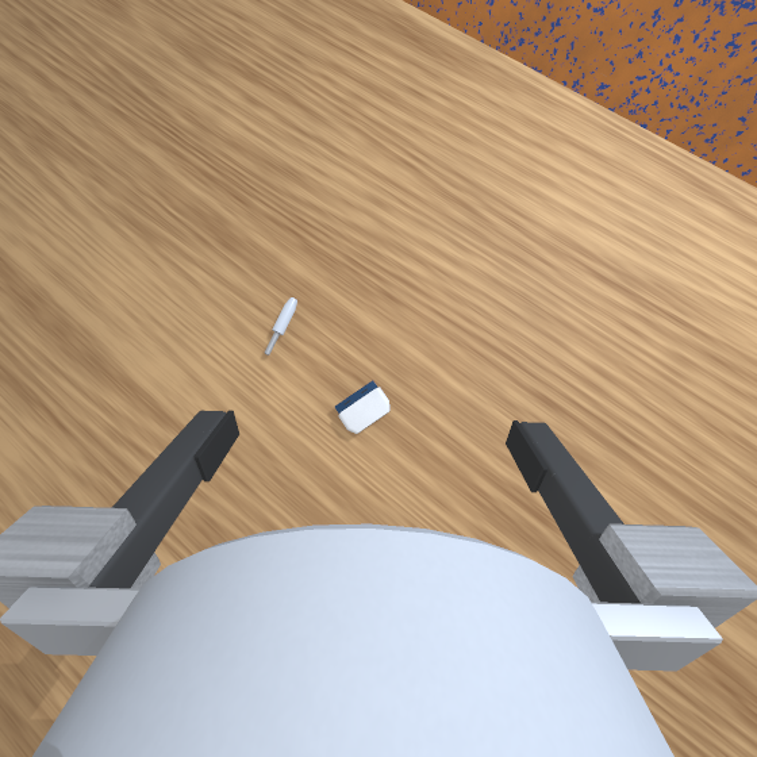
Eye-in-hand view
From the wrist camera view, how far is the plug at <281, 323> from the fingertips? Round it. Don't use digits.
Thirteen centimetres
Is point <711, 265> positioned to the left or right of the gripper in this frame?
Right
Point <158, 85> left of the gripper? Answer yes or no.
Yes
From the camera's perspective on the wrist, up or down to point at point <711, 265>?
Up
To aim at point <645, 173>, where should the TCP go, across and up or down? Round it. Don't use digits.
Twenty-one centimetres to the right, ten centimetres up
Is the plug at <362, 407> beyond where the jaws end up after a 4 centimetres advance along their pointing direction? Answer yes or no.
Yes
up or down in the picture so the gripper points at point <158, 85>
Up
